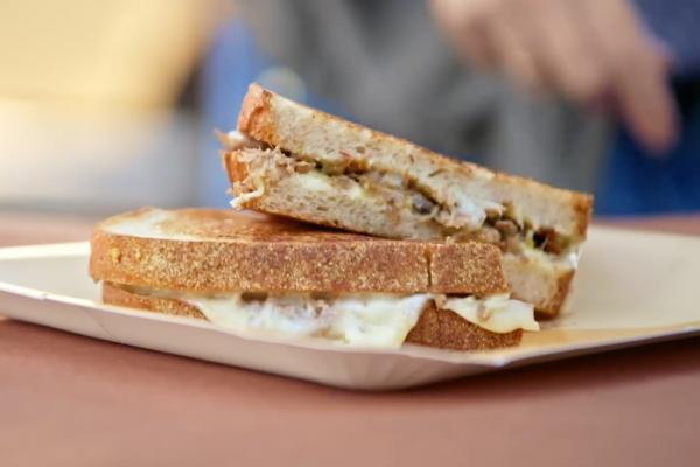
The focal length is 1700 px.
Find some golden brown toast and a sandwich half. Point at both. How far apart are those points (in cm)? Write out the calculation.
Golden brown toast: at (279, 257), depth ≈ 45.5 cm
Sandwich half: at (307, 279), depth ≈ 45.2 cm
Offset in the image plane ≈ 1.0 cm
Depth offset = 45.5 - 45.2 = 0.3 cm
Distance = √(offset in the image plane² + depth offset²) = √(1.0² + 0.3²) = 1.0 cm
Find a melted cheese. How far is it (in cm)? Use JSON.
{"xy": [358, 314], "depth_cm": 44.5}
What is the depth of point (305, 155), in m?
0.527
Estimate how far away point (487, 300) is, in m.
0.473
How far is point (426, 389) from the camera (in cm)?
39.9
